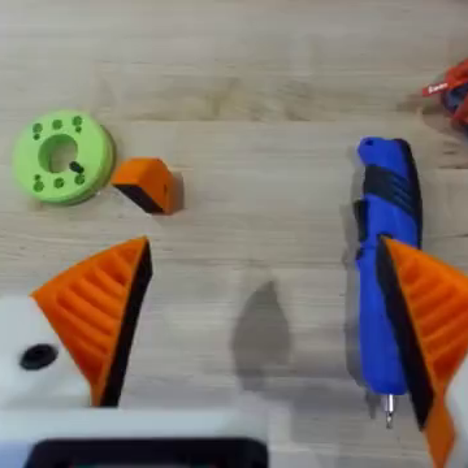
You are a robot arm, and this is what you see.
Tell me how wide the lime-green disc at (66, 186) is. About 0.090 meters across.
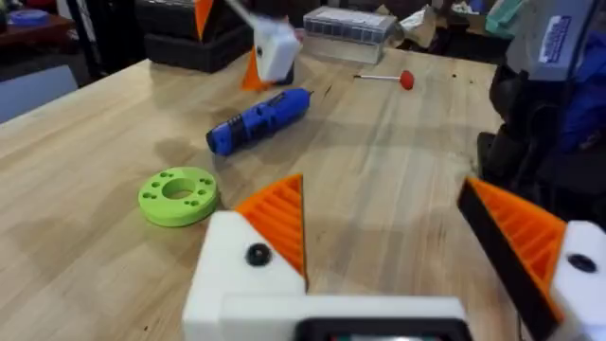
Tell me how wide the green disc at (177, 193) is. About 0.085 meters across.
